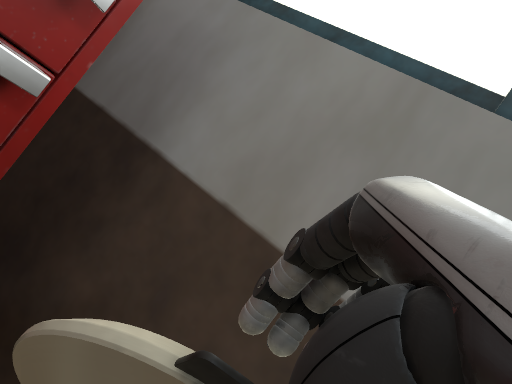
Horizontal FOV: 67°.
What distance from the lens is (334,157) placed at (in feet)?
1.752

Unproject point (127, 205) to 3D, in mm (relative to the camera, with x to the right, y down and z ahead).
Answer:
(-211, 22, 630)

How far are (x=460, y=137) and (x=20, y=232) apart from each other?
729mm

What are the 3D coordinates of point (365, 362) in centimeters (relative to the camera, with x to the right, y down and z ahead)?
(2.7, 4.3, 9.6)

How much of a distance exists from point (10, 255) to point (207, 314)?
0.406 meters

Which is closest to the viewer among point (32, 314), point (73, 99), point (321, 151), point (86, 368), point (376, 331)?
point (376, 331)

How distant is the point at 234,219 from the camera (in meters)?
0.557

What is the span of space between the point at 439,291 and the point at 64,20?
17.05 inches

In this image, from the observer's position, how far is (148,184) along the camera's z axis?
2.061 ft

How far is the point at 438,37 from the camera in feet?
1.981

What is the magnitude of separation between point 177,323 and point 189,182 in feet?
0.688

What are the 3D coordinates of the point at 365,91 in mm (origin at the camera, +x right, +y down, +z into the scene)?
(157, -144, 548)

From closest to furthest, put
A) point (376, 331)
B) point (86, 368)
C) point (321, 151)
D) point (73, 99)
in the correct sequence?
point (376, 331), point (86, 368), point (321, 151), point (73, 99)

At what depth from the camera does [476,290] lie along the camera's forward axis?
86 millimetres

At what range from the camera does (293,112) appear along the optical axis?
57.7cm

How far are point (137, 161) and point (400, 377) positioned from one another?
615 millimetres

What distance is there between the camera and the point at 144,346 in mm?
206

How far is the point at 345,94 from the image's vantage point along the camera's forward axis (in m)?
0.557

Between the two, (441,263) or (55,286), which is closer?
(441,263)

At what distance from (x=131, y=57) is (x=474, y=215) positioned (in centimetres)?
74.0

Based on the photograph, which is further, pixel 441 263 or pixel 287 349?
pixel 287 349

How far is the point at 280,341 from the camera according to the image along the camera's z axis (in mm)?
238

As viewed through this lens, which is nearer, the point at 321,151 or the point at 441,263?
the point at 441,263
